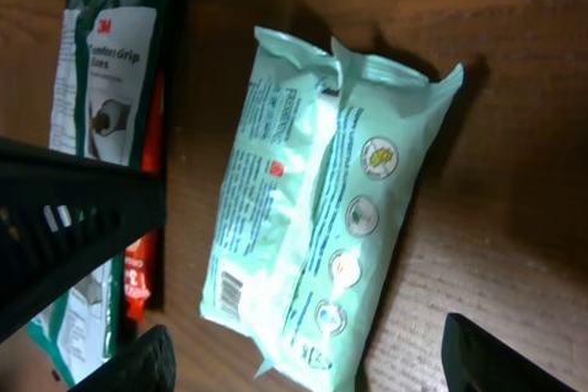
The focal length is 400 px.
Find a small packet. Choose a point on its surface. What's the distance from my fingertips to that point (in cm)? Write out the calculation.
Where the fingertips would meet: at (297, 354), depth: about 9.5 cm
Small packet: at (393, 103), depth: about 12.3 cm
Forward = object depth - fingertip depth = 12.3 - 9.5 = 2.8 cm
Right of the fingertips: about 3.0 cm
Down from the fingertips: about -6.7 cm
Straight-line distance = sqrt(forward^2 + right^2 + down^2) = sqrt(2.8^2 + 3.0^2 + (-6.7)^2) = 7.9 cm
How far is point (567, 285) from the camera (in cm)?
11.2
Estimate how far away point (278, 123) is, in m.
0.146
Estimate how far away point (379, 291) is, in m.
0.134
